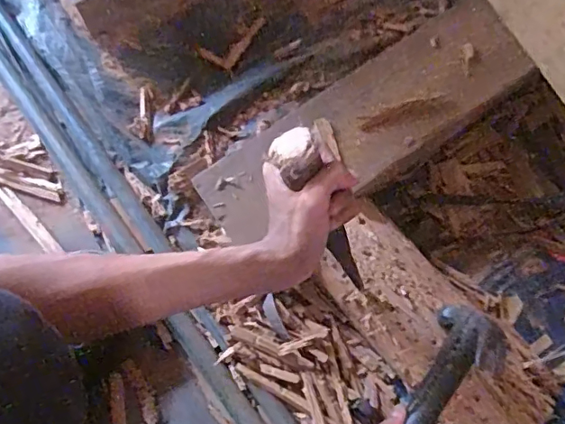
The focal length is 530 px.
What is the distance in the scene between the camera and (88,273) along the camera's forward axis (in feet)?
1.283

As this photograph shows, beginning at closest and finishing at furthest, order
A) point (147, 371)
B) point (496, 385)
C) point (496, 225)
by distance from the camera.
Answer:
1. point (496, 385)
2. point (147, 371)
3. point (496, 225)

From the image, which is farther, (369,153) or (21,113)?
(21,113)

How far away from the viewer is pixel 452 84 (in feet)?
1.983

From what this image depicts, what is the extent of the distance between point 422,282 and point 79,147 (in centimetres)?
43.7

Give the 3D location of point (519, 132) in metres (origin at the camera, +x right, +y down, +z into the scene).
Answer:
(0.293, -0.096, 0.666)

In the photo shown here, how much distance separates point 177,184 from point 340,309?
239 millimetres

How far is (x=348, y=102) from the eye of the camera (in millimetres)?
610

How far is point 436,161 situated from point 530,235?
14.4 cm

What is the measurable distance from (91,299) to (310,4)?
502mm

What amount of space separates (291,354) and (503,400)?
0.720 ft

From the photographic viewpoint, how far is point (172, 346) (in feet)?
1.912

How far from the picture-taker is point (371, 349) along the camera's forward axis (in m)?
0.577

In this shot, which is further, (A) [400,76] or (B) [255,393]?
(A) [400,76]

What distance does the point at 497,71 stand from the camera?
0.610m

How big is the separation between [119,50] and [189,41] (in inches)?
3.49

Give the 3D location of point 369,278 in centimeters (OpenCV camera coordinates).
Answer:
(9.1, 7.1, 55.4)

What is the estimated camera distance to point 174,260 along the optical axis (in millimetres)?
415

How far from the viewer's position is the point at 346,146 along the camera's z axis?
59.2 centimetres

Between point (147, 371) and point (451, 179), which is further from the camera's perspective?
point (451, 179)

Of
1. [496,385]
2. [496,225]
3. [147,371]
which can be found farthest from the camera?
[496,225]

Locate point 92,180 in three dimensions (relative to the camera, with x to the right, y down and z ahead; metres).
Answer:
(-0.228, -0.035, 0.654)

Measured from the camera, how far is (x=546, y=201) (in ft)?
2.118
